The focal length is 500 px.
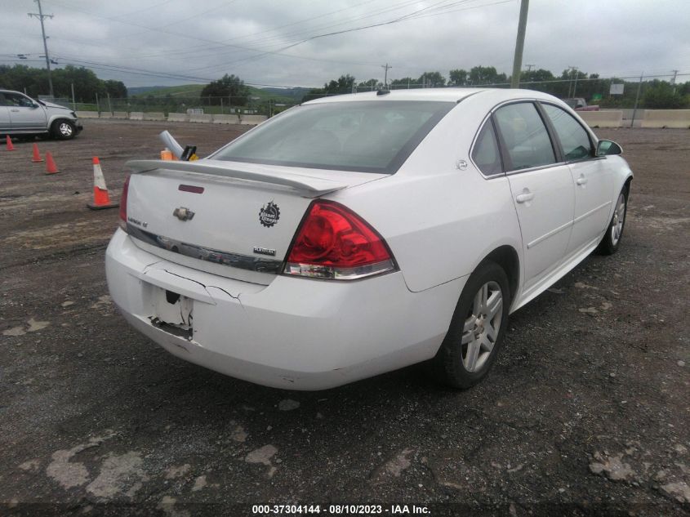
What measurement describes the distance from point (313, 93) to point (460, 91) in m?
37.6

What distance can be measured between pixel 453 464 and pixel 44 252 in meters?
4.75

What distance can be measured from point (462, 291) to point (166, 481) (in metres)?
1.51

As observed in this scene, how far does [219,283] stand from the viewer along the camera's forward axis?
2104 mm

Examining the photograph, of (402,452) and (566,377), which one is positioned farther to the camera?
(566,377)

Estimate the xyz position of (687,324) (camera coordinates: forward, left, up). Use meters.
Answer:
(3.42, -2.34, -0.45)

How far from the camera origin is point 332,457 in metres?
2.16

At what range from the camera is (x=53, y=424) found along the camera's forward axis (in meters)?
2.39

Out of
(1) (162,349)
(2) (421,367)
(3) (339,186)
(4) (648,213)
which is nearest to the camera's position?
(3) (339,186)

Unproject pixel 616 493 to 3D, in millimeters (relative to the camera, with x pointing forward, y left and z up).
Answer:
(1947, -1054, -914)

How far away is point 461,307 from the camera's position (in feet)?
7.72

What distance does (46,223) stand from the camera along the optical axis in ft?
20.9

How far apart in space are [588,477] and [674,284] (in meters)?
2.84

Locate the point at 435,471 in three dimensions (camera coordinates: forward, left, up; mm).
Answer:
(2070, -375, -881)

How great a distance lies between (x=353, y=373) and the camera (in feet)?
6.68

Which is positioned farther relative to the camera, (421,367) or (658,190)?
(658,190)

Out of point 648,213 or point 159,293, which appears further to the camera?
point 648,213

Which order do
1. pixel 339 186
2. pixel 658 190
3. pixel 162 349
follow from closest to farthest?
pixel 339 186, pixel 162 349, pixel 658 190

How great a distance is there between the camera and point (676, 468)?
2068mm

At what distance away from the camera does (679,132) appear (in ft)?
67.8

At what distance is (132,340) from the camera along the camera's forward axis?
10.7ft

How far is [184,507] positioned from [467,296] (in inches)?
58.6

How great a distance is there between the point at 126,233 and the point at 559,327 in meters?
2.80
